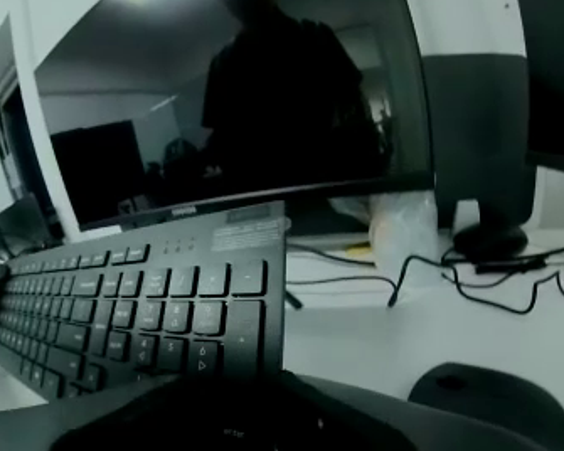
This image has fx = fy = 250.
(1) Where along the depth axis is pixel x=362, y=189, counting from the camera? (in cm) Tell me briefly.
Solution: Pixel x=362, y=189 has a depth from the camera of 27.2 centimetres.
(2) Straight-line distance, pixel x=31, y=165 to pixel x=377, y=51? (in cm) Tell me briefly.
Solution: Measured point to point, pixel x=31, y=165 and pixel x=377, y=51 are 171.6 centimetres apart.
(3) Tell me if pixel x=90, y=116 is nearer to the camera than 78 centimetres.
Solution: Yes
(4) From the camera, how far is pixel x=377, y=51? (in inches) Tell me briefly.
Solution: The camera sees pixel x=377, y=51 at a depth of 8.8 inches.
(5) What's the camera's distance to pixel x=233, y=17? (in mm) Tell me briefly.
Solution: In this image, the depth of pixel x=233, y=17 is roughly 241 millimetres.
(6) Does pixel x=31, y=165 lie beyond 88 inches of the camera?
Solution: No
